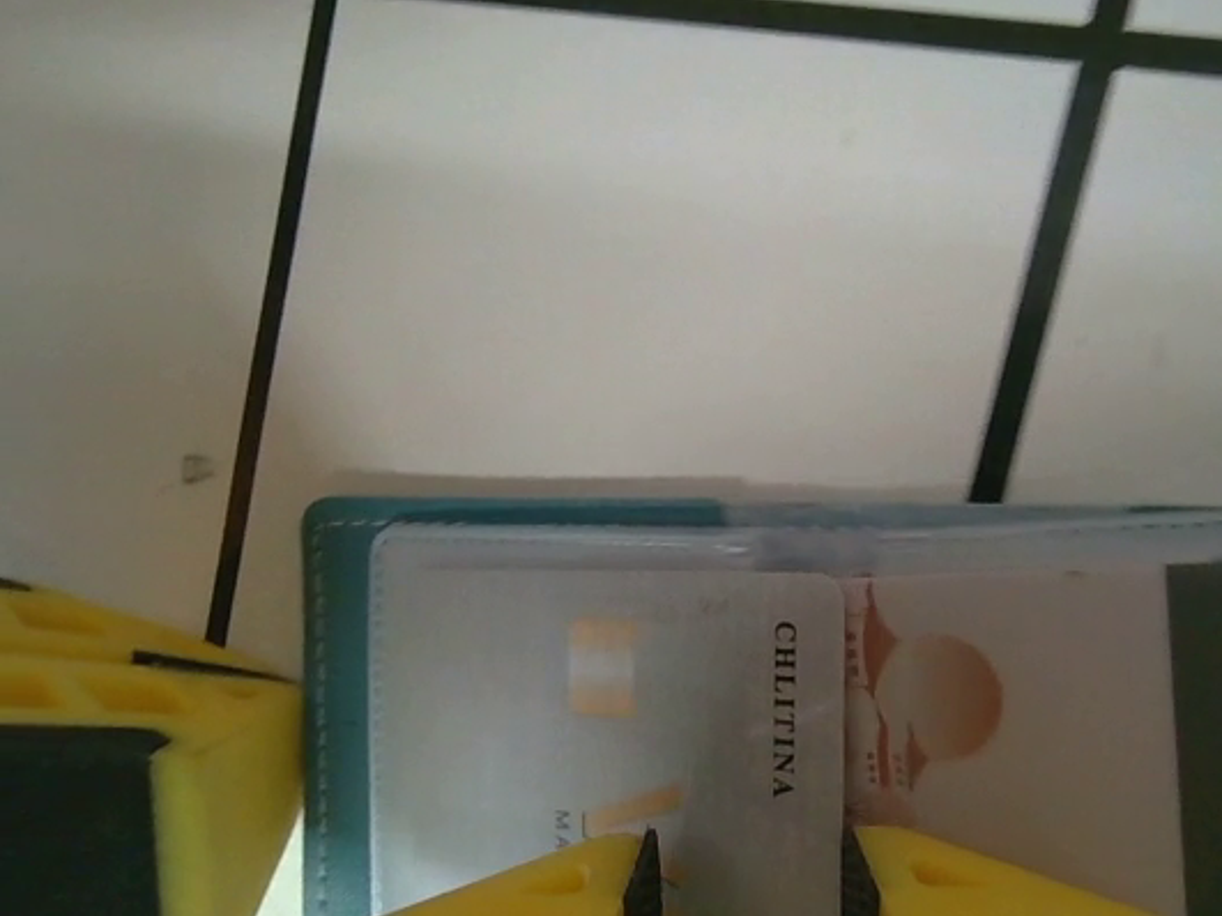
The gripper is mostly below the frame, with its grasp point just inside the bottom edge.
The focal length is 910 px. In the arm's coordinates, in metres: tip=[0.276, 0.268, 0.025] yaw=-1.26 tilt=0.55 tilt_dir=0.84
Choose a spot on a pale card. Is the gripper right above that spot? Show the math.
Pale card: at (765, 788)
Spot straight below the gripper: (765, 859)
Gap right in the picture ≈ 0.001 m
Gap up in the picture ≈ 0.008 m
Picture right, in the arm's axes = (cos(yaw), sin(yaw)) = (cos(-1.26), sin(-1.26)) = (0.306, -0.952)
Picture up, in the arm's axes = (-sin(yaw), cos(yaw)) = (0.952, 0.306)
Move = gap right × picture right + gap up × picture up = 0.001 × (0.306, -0.952) + 0.008 × (0.952, 0.306) = (0.008, 0.001) m
Target = tip + move = (0.276, 0.268) + (0.008, 0.001) = (0.284, 0.269) m
Distance to move = √(0.008² + 0.001²) = 0.008 m
Lined up (within 0.02 m)? 0.008 < 0.02, so yes
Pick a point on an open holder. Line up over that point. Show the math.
Open holder: at (339, 742)
Spot straight below the gripper: (765, 859)
Gap right in the picture ≈ -0.057 m
Gap up in the picture ≈ 0.010 m
Picture right, in the arm's axes = (cos(yaw), sin(yaw)) = (cos(-1.26), sin(-1.26)) = (0.306, -0.952)
Picture up, in the arm's axes = (-sin(yaw), cos(yaw)) = (0.952, 0.306)
Move = gap right × picture right + gap up × picture up = -0.057 × (0.306, -0.952) + 0.010 × (0.952, 0.306) = (-0.008, 0.057) m
Target = tip + move = (0.276, 0.268) + (-0.008, 0.057) = (0.268, 0.325) m
Distance to move = √((-0.008)² + 0.057²) = 0.058 m
Lined up before the move (within 0.02 m)? 0.058 ≥ 0.02, so no
